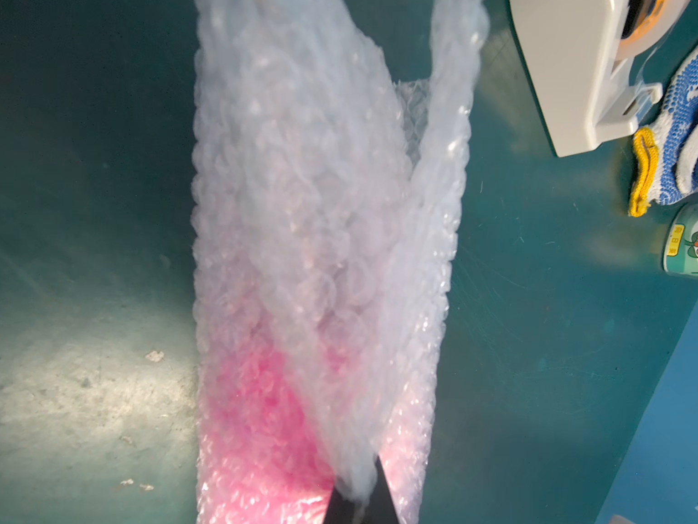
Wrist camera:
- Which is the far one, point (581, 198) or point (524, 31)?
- Between point (524, 31) and point (581, 198), the one that lies farther from the camera is point (581, 198).
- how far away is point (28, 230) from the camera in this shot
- Point (28, 230) is at a depth of 4.3 inches.
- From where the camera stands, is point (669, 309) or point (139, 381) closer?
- Between point (669, 309) and point (139, 381), the one that comes first in depth is point (139, 381).
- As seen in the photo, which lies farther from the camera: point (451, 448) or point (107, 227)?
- Of point (451, 448) and point (107, 227), the one sitting further away is point (451, 448).
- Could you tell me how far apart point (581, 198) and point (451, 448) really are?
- The distance separating point (581, 198) and point (451, 448) is roughly 8.6 inches.
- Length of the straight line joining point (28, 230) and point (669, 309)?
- As the crow flies, point (28, 230) to point (669, 309) is 23.6 inches.
